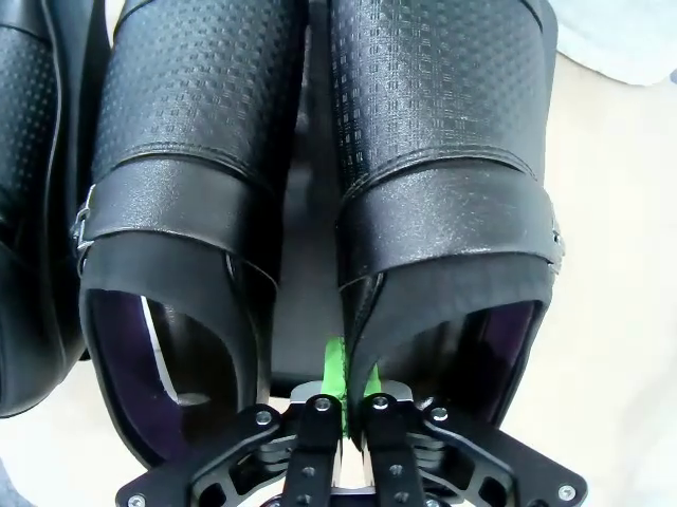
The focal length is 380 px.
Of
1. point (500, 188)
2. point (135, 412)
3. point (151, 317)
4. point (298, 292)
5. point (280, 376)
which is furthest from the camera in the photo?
point (280, 376)

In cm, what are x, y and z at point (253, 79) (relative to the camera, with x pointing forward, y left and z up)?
(11.3, 2.8, 5.8)

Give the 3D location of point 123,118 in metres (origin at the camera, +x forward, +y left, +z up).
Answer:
(0.112, 0.075, 0.048)

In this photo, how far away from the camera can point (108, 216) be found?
9.7cm

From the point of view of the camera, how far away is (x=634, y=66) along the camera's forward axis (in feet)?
0.856

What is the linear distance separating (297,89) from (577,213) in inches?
10.54

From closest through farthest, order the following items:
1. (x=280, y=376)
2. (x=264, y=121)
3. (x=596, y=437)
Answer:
(x=264, y=121) < (x=280, y=376) < (x=596, y=437)

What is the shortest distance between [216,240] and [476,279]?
6.8 cm

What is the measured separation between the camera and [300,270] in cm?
19.9

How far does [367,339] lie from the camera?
100mm

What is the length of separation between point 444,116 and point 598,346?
1.083ft

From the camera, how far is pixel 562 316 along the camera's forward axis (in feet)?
0.973

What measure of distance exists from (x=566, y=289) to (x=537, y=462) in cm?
26.4

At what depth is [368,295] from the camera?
99mm

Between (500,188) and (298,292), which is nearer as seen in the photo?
(500,188)

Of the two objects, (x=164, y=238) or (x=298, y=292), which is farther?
(x=298, y=292)

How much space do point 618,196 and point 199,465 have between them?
37.4cm

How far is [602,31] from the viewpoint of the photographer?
247 mm

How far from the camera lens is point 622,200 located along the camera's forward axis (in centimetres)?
28.6

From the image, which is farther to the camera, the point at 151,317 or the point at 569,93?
the point at 569,93

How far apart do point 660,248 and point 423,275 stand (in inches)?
14.79

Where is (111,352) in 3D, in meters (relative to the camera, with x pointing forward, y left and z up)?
(0.139, 0.097, -0.040)

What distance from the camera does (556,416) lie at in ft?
1.023
